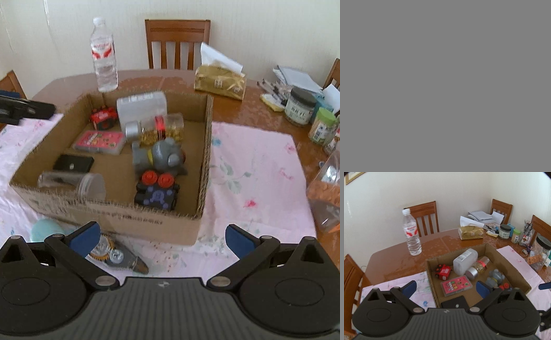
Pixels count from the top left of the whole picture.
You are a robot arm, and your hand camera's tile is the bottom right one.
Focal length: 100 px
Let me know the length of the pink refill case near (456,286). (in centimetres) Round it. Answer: 9 cm.
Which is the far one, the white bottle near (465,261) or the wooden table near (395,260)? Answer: The wooden table.
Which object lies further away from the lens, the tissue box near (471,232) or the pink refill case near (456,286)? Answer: The tissue box.
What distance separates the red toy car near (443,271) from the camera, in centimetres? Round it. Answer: 30 cm.
